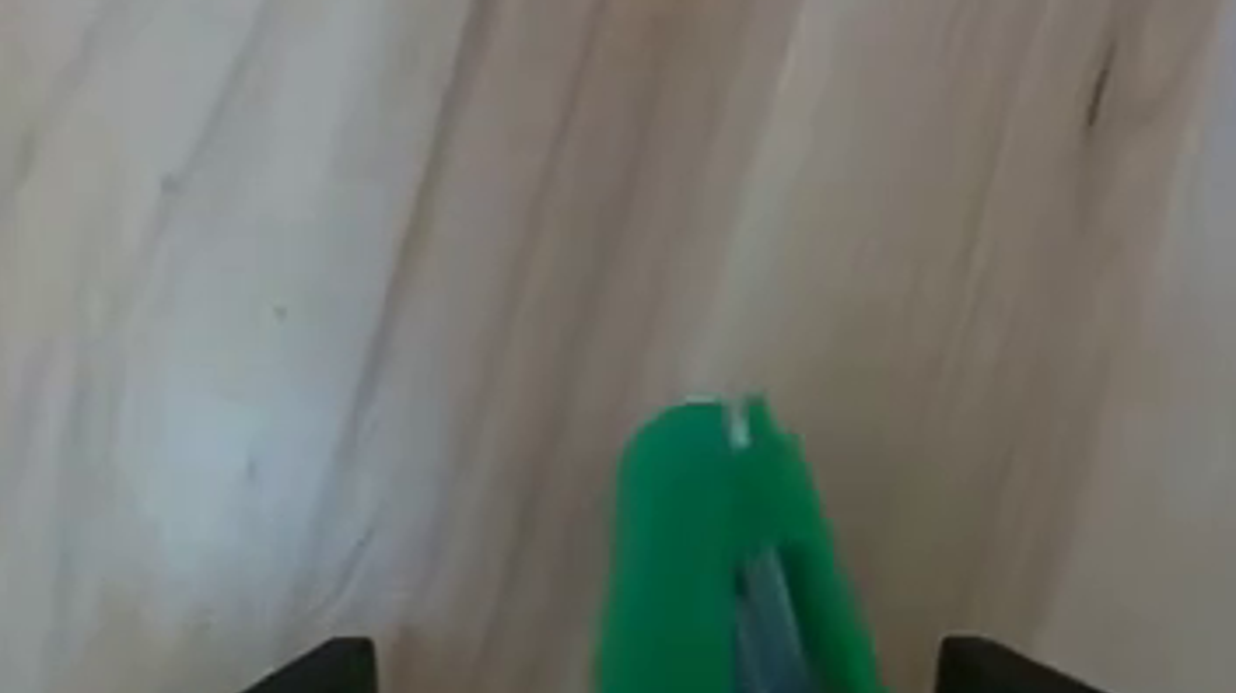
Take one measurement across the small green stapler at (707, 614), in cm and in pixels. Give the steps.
Physical size ≈ 2.4 cm
Opposite edges: (596, 652), (842, 570)
Size in pixels = sqrt((842 - 596)^2 + (652 - 570)^2) = 259 px
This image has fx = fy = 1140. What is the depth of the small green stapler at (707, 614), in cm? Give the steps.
Distance = focal length * physical size / size in pixels = 1140 * 2.4 / 259 = 10.6 cm
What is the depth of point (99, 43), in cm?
12.2
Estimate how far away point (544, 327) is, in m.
0.12
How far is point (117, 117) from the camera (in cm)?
12.2
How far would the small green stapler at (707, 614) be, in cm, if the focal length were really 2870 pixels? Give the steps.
Distance = focal length * physical size / size in pixels = 2870 * 2.4 / 259 = 26.6 cm
